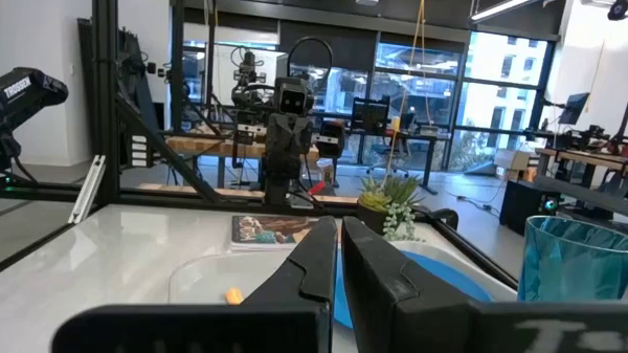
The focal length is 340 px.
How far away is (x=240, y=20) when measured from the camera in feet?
14.262

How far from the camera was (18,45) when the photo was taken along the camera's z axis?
3.151m

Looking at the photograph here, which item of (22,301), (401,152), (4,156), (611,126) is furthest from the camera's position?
(401,152)

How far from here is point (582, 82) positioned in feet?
13.724

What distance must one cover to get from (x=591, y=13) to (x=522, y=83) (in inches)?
42.09

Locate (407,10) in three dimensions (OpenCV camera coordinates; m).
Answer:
(1.249, -2.206, 4.525)

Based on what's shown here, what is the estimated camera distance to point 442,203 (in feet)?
13.619

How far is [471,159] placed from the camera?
16.669 ft

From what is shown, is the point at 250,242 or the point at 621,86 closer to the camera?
the point at 250,242

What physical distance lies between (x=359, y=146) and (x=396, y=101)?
82.0 centimetres

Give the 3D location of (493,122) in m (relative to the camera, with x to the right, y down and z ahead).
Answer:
(2.644, -0.802, 4.989)

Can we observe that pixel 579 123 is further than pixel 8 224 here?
Yes

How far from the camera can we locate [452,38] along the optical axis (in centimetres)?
466.1

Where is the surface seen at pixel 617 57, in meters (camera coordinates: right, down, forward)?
(3.450, -1.358, 3.839)

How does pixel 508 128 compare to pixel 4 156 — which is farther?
pixel 508 128

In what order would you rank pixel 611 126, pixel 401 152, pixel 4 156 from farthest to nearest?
pixel 401 152 > pixel 611 126 > pixel 4 156

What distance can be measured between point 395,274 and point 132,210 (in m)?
0.746

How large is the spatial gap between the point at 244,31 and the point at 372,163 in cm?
244.6

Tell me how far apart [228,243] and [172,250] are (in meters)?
0.092

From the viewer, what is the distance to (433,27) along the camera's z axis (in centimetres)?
460.7

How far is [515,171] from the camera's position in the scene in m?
4.879

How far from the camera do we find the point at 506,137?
16.620ft

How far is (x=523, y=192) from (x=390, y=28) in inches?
104.14
